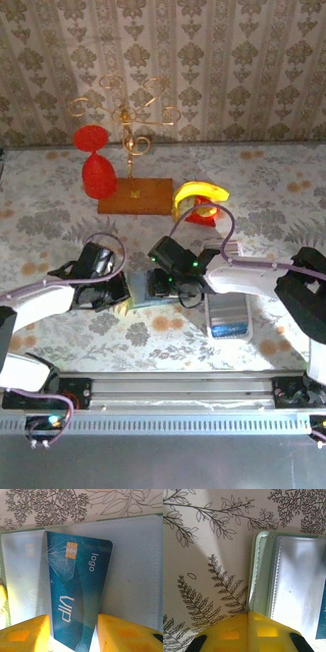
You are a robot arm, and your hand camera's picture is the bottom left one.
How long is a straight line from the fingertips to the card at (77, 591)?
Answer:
21 millimeters
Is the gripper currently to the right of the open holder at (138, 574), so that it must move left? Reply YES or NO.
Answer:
NO
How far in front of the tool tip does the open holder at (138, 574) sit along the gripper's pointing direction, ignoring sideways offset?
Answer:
7 millimeters
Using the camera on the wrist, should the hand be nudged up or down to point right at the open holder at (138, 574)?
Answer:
up
